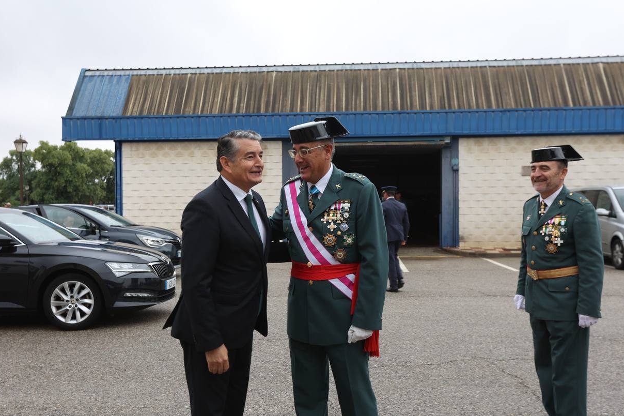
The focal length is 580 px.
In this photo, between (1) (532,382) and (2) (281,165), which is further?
(2) (281,165)

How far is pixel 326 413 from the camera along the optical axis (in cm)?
301

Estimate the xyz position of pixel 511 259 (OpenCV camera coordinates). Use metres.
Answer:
(5.21, 1.35, 15.12)

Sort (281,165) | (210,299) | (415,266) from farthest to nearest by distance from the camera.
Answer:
(281,165)
(415,266)
(210,299)

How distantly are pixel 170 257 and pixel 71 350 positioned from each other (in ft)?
18.1

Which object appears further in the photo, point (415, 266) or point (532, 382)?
point (415, 266)

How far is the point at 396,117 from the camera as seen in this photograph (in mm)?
17781

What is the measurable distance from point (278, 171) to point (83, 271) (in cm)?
1177

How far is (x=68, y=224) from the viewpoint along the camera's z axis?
11682 mm

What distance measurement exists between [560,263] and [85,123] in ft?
56.5

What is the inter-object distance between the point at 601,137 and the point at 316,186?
55.8 feet

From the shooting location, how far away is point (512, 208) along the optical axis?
58.7 feet

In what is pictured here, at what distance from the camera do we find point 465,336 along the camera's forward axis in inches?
246

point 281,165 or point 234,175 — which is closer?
point 234,175

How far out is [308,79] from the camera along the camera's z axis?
19.7 metres

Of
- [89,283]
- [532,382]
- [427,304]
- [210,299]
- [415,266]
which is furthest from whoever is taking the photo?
[415,266]

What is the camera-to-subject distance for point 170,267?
7695 mm

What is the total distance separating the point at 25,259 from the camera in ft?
22.2

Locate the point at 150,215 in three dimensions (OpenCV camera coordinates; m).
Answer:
(-5.17, 0.23, 18.48)

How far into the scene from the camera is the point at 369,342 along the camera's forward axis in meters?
2.93

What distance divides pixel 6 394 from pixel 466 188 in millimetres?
15592

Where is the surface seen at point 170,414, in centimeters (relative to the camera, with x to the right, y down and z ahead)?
(-98, 142, 398)

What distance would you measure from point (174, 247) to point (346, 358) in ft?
29.9
